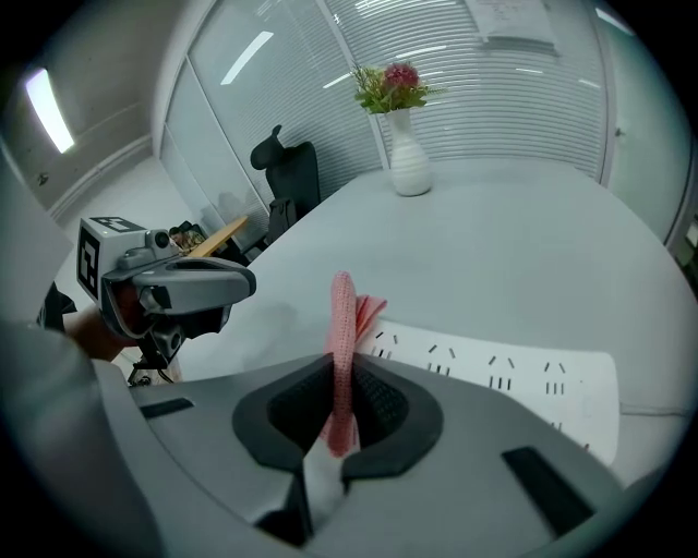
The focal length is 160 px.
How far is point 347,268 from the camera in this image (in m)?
0.261

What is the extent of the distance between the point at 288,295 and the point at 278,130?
36.76 inches

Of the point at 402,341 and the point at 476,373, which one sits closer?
the point at 476,373

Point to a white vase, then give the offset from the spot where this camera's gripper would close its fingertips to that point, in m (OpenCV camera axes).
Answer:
(409, 164), offset (0.156, -0.309, 0.220)

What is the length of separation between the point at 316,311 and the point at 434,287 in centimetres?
15.3

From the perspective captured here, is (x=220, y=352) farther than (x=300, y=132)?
No

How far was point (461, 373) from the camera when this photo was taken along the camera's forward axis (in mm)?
86

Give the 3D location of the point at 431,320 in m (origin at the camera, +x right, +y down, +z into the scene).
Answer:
(0.086, 0.047, 0.150)

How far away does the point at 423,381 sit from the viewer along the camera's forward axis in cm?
6.2

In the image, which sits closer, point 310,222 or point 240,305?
point 240,305

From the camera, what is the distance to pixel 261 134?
0.896 meters

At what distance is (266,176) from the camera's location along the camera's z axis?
1.006 m

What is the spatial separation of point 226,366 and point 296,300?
156 mm

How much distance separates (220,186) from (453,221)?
222.2 cm

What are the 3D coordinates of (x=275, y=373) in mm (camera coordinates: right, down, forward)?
(-35, 50, 71)

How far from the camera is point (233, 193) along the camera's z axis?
147.3 cm

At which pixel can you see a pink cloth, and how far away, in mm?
(343, 327), 101 mm

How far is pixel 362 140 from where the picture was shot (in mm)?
714

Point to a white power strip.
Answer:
[491, 371]

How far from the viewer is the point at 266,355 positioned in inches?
7.63
